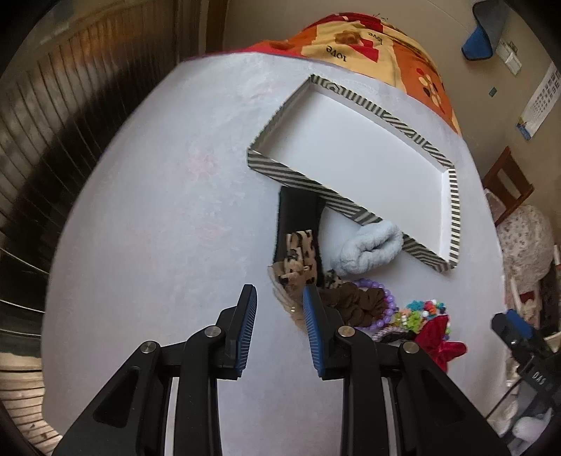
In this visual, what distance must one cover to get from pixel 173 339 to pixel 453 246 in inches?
15.33

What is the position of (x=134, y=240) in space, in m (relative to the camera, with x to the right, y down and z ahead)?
(-0.156, 0.006, 0.193)

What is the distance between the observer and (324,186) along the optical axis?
0.741 feet

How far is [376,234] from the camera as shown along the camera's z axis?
204 millimetres

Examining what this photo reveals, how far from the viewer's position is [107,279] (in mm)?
170

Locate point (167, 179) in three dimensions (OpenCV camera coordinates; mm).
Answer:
(-136, -67, 229)

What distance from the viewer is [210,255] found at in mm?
207

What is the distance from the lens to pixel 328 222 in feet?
0.82

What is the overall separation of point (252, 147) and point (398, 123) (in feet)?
0.91

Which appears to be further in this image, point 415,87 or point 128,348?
point 415,87

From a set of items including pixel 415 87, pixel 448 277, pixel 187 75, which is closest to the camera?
pixel 448 277

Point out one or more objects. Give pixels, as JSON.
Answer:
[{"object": "blanket", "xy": [351, 38]}]

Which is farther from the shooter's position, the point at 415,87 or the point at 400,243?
the point at 415,87

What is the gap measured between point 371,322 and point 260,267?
0.13 metres

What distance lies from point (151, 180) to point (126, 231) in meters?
0.07

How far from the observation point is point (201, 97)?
29.6 cm

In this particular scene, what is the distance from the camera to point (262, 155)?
0.743ft

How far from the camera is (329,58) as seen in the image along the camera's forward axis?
34.0 centimetres
